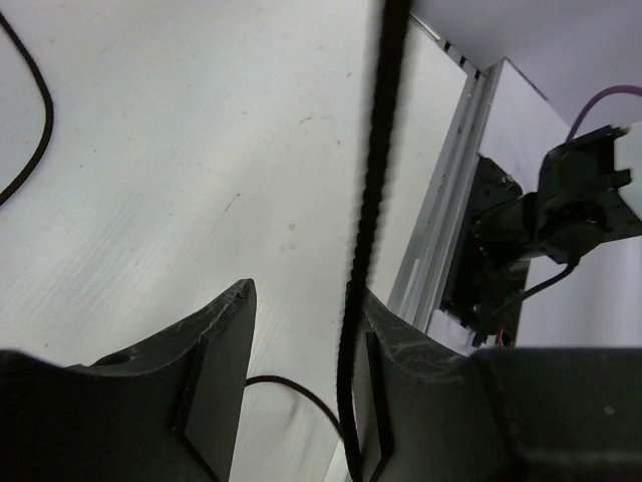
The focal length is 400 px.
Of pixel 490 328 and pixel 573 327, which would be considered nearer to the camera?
pixel 490 328

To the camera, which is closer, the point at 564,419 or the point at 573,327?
the point at 564,419

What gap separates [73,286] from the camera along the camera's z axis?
23.0 centimetres

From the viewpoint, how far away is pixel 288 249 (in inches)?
12.03

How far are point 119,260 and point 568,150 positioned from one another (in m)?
0.35

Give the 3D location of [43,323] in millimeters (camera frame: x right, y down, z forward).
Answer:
(-151, 44, 218)

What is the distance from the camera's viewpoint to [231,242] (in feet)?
0.93

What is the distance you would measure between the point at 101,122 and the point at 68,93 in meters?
0.03

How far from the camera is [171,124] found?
28.6cm

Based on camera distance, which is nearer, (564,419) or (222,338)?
(564,419)

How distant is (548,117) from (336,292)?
463 millimetres

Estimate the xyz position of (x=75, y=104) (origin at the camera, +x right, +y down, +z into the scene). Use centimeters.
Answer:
(-15.7, -9.2, 25.7)

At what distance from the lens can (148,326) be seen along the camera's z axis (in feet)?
0.80

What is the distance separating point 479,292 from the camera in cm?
39.3

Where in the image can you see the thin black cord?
[366,201]

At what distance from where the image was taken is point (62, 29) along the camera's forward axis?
266 millimetres

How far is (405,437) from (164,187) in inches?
9.90

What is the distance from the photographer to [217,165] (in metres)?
0.29
